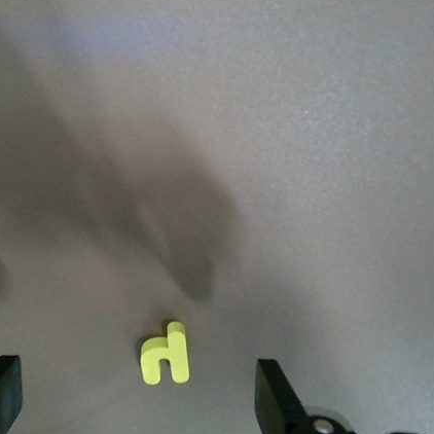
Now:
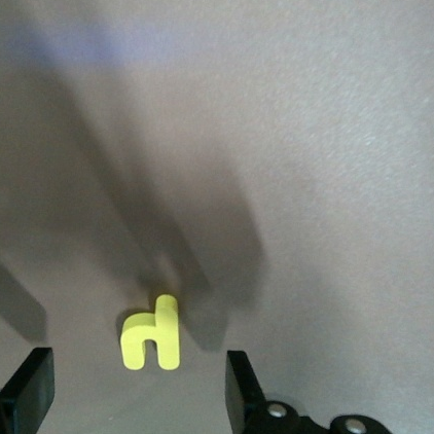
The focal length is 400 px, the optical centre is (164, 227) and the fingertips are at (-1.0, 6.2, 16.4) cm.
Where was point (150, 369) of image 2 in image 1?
[165, 383]
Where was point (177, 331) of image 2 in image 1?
[186, 351]
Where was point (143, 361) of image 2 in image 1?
[159, 377]
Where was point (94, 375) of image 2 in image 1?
[118, 391]
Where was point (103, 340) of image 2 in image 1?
[124, 360]
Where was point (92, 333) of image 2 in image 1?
[112, 353]
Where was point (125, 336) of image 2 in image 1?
[144, 357]
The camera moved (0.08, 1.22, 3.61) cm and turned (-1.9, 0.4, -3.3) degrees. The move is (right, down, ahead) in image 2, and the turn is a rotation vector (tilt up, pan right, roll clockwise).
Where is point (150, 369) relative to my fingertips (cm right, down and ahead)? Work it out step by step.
In image 1: (165, 383)
Lens distortion: small
Corrected for the turn = (165, 383) rotated by (1.9, -0.4, 3.3) degrees = (154, 368)
Disparity in x = 154 - 150 = 4 px, too small to triangulate
Depth by eye: about 17.4 cm
Right of the camera = (x - centre x) * depth / focal length = (150 - 164) * 17.4 / 400 = -0.6 cm
Down from the camera = (y - centre y) * depth / focal length = (369 - 227) * 17.4 / 400 = 6.2 cm
Offset = (right, down, depth) - fingertips = (-0.6, 6.2, 17.4) - (-1.0, 6.2, 16.4) = (0.4, 0.0, 1.0) cm
Is that point where the fingertips would close? maybe
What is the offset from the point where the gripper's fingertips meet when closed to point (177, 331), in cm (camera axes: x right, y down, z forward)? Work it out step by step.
In image 1: (186, 351)
Lens distortion: small
Corrected for the turn = (186, 351) rotated by (1.9, -0.4, 3.3) degrees = (176, 338)
Disparity in y = 338 - 331 = 7 px, too small to triangulate
Depth by eye: about 15.2 cm
Right of the camera = (x - centre x) * depth / focal length = (177 - 164) * 15.2 / 400 = 0.5 cm
Down from the camera = (y - centre y) * depth / focal length = (331 - 227) * 15.2 / 400 = 4.0 cm
Offset = (right, down, depth) - fingertips = (0.5, 4.0, 15.2) - (-1.0, 6.2, 16.4) = (1.5, -2.2, -1.2) cm
Is that point where the fingertips would close? no
